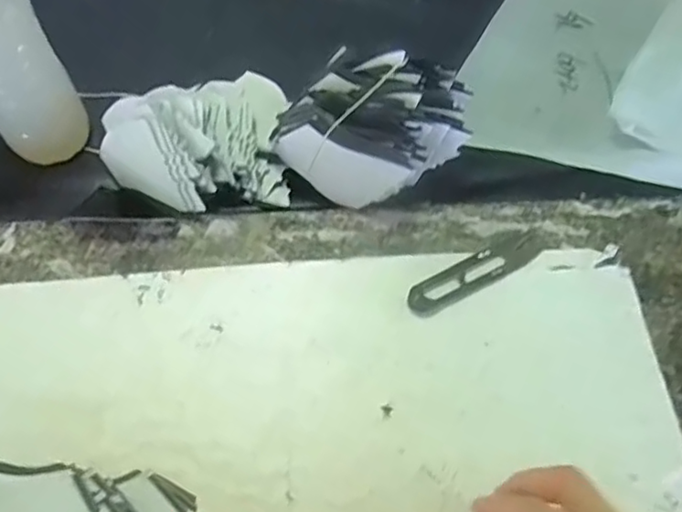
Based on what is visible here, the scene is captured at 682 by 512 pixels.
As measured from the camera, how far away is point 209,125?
0.453m

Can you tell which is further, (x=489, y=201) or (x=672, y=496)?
(x=489, y=201)

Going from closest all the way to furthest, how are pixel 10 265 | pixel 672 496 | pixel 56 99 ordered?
1. pixel 672 496
2. pixel 10 265
3. pixel 56 99

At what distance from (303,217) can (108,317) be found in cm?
14.6

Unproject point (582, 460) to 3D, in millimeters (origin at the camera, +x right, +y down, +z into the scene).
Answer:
(139, 117, 370)

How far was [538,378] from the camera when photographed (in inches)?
15.57

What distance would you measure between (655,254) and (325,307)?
0.230m

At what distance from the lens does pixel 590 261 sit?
1.441 ft

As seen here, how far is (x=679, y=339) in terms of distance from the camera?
1.353 feet

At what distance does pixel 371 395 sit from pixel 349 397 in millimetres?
13

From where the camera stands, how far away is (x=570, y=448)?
0.374 m

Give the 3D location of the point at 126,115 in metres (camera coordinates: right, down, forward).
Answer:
(-0.153, -0.100, 0.460)

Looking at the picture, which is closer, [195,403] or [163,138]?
[195,403]

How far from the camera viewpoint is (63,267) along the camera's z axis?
43.5 centimetres

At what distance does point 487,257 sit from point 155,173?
236mm

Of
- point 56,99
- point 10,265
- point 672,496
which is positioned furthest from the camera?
point 56,99

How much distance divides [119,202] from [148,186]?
5.9cm

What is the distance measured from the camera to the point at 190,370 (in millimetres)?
396

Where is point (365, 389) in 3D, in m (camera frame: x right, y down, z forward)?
(0.015, 0.082, 0.392)

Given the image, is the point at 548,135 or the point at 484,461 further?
the point at 548,135

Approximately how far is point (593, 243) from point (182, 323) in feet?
0.932

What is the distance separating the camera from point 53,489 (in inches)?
13.65

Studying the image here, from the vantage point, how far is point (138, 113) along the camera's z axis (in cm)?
45.3
